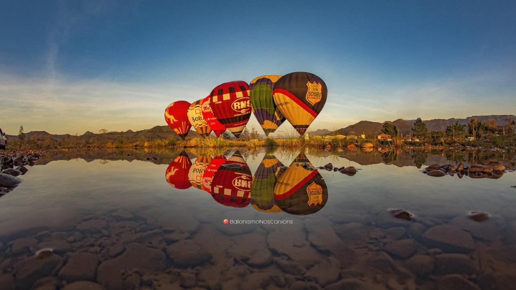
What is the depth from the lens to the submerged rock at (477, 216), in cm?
299.8
